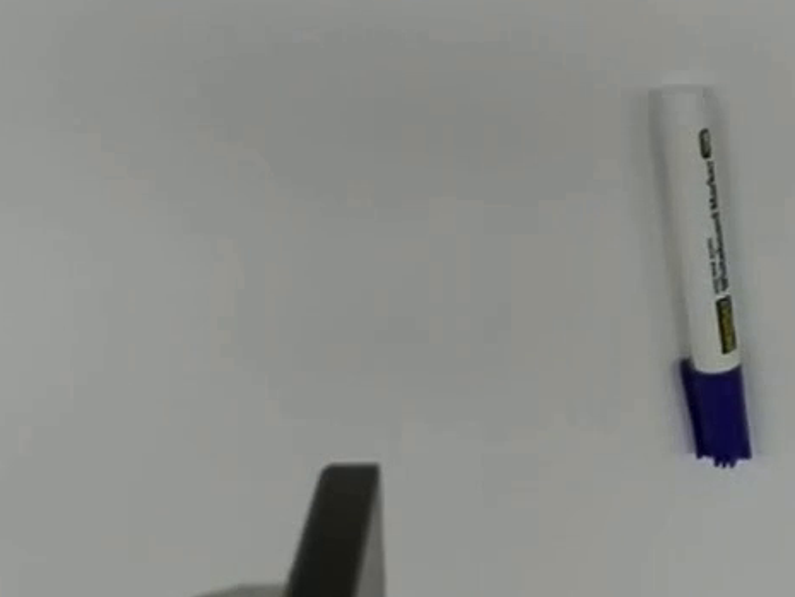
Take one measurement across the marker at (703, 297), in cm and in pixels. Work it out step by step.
Physical size: about 13.2 cm
Edges: (682, 86), (721, 463)
Size in pixels = sqrt((721 - 682)^2 + (463 - 86)^2) = 379 px
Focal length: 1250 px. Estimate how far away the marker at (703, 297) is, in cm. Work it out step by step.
Depth = focal length * physical size / size in pixels = 1250 * 13.2 / 379 = 43.5 cm
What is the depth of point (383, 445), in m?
0.453
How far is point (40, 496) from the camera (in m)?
0.470
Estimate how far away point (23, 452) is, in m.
0.462
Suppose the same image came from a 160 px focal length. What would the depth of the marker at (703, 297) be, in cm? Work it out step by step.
Depth = focal length * physical size / size in pixels = 160 * 13.2 / 379 = 5.6 cm
